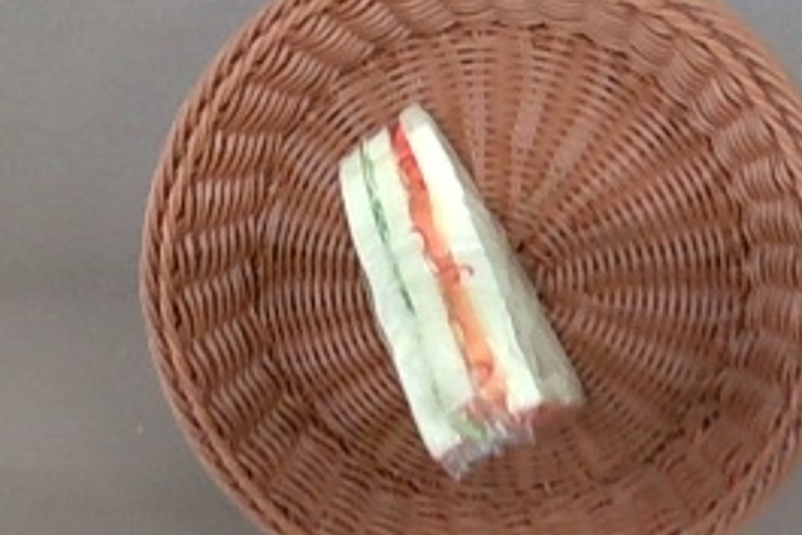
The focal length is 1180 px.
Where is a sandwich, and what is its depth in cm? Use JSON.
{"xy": [449, 297], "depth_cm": 44.1}
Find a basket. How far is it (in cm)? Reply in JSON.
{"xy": [721, 433], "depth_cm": 52.0}
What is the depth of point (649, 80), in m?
0.499
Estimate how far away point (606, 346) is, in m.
0.528
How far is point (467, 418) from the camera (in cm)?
42.1
